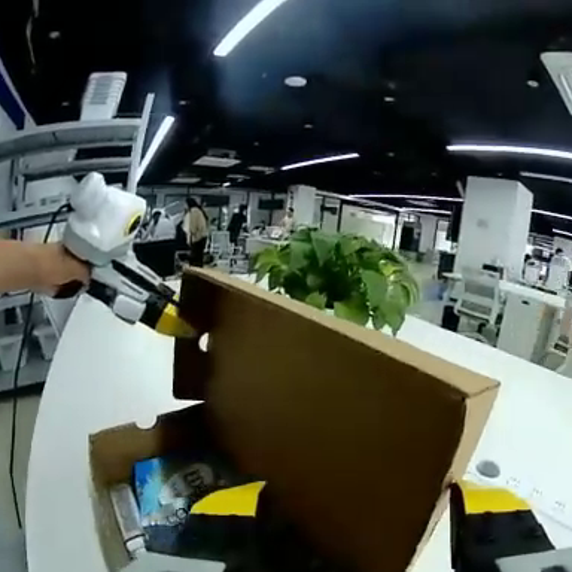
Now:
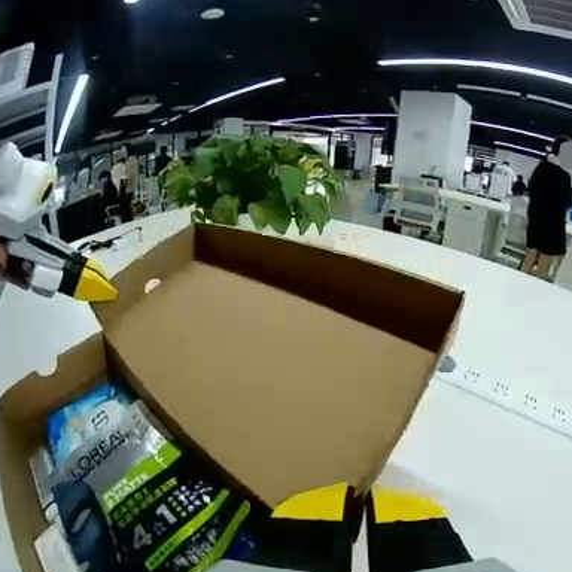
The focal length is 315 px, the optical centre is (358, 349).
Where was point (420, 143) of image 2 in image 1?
[483, 231]
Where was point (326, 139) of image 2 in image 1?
[394, 218]
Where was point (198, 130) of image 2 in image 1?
[272, 192]
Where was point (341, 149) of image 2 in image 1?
[408, 230]
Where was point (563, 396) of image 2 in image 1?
out of view
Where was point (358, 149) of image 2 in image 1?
[423, 231]
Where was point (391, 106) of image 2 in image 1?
[457, 191]
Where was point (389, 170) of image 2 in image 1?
[452, 257]
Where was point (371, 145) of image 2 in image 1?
[436, 228]
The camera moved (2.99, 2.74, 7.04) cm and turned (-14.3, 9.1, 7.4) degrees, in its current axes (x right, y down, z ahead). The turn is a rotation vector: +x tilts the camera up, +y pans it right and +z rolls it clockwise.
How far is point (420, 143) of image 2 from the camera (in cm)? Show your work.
Same point in image 1: (483, 231)
Lens distortion: too large to triangulate
Depth ≈ 441.5 cm
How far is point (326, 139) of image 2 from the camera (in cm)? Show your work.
Same point in image 1: (394, 218)
Lens distortion: too large to triangulate
Depth ≈ 528.3 cm
